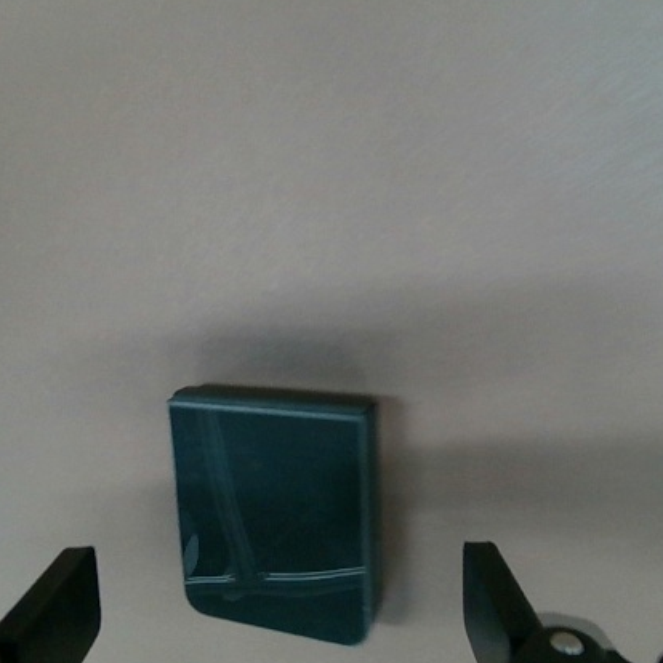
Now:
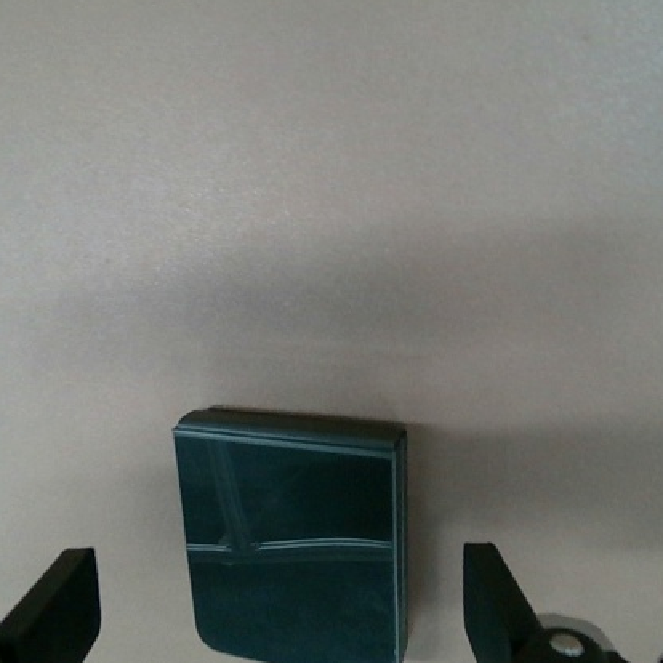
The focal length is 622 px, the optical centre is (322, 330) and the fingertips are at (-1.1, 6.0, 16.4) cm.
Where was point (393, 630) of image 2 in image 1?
[363, 588]
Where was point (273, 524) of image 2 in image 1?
[256, 488]
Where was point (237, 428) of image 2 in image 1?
[226, 399]
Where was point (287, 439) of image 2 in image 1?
[269, 407]
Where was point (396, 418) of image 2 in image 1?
[368, 392]
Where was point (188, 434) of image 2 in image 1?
[181, 405]
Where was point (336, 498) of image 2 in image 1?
[312, 462]
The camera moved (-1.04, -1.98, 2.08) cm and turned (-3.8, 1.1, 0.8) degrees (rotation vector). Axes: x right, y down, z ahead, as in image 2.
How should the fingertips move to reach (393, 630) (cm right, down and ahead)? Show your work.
Same point in image 1: (363, 588)
Lens distortion: small
Corrected for the turn = (363, 588) rotated by (3.8, -1.1, -0.8) degrees = (353, 540)
Shift in y = 540 - 630 = -90 px
Pixels from centre = 540 - 330 = 210 px
Depth = (focal length * move down - pixels from centre * move ahead) / shift = (622 * (-1.98) - 210 * 2.08) / (-90) = (-1231.56 - 436.8) / (-90) = -1668.36 / (-90) = 18.5 cm
Right of the camera = (x - centre x) * depth / focal length = (393 - 322) * 18.5 / 622 = 2.1 cm
Down from the camera = (y - centre y) * depth / focal length = (630 - 330) * 18.5 / 622 = 8.9 cm
From the fingertips = (right, down, depth) - fingertips = (2.1, 8.9, 18.5) - (-1.1, 6.0, 16.4) = (3.2, 2.9, 2.1) cm
Between the fingers? no
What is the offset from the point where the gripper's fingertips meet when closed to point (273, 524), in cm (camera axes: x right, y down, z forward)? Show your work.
Same point in image 1: (256, 488)
Lens distortion: small
Corrected for the turn = (256, 488) rotated by (3.8, -1.1, -0.8) degrees = (247, 446)
Shift in y = 446 - 524 = -78 px
Pixels from centre = 446 - 330 = 116 px
Depth = (focal length * move down - pixels from centre * move ahead) / shift = (622 * (-1.98) - 116 * 2.08) / (-78) = (-1231.56 - 241.28) / (-78) = -1472.84 / (-78) = 18.9 cm
Right of the camera = (x - centre x) * depth / focal length = (273 - 322) * 18.9 / 622 = -1.5 cm
Down from the camera = (y - centre y) * depth / focal length = (524 - 330) * 18.9 / 622 = 5.9 cm
From the fingertips = (right, down, depth) - fingertips = (-1.5, 5.9, 18.9) - (-1.1, 6.0, 16.4) = (-0.4, -0.1, 2.5) cm
Between the fingers? no
